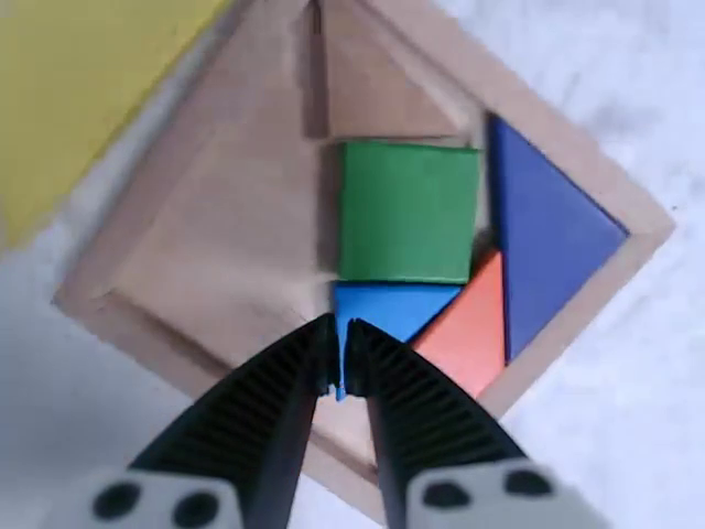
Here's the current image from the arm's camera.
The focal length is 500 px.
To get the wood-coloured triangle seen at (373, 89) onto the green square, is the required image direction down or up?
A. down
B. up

A

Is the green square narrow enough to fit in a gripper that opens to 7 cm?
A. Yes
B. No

A

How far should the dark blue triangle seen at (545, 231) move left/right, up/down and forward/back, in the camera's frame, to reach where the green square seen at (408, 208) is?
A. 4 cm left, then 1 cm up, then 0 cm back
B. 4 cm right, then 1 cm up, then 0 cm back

A

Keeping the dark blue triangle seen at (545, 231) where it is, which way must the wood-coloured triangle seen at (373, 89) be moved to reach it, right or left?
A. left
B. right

B

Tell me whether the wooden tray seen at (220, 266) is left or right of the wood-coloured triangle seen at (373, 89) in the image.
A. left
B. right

A

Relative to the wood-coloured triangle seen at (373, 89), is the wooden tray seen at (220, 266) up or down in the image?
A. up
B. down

B

